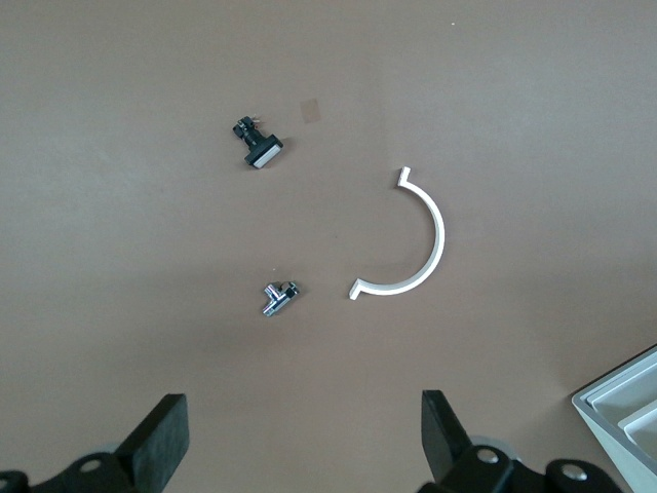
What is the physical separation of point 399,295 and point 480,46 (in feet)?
1.14

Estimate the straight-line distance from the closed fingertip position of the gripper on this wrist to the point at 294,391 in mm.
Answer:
461

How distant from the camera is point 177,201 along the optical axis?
55.7 centimetres

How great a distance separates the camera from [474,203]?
54.7 centimetres

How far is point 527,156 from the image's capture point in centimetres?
53.5

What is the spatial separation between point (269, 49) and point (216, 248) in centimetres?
27.8

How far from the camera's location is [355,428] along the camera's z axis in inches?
23.78

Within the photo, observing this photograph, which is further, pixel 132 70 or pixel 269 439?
pixel 269 439

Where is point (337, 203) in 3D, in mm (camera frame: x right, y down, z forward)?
(8, -65, 552)

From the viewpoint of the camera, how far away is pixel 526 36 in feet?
1.68

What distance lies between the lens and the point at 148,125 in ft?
1.78

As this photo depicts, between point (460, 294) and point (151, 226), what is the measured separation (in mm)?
451

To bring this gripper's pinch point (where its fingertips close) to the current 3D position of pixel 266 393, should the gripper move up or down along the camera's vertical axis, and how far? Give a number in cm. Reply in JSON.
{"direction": "down", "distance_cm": 15.3}

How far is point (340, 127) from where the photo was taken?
53.6cm

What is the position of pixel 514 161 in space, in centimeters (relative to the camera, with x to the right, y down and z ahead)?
(24.8, -12.1, 53.7)

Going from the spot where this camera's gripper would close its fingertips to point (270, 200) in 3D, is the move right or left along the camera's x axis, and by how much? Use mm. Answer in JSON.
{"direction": "left", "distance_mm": 75}

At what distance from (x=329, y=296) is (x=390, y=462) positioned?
0.28 metres

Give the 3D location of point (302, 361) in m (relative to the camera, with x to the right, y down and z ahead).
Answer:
(-0.044, 0.163, 0.589)

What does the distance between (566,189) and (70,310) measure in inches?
28.81

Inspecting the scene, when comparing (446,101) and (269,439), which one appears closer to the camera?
(446,101)

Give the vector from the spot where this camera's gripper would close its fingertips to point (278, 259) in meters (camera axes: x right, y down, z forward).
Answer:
(-0.065, -0.051, 0.402)

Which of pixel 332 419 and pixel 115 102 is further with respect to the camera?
pixel 332 419

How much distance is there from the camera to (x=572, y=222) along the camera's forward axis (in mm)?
547

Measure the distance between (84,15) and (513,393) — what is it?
79.8cm

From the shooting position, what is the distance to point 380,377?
0.59m
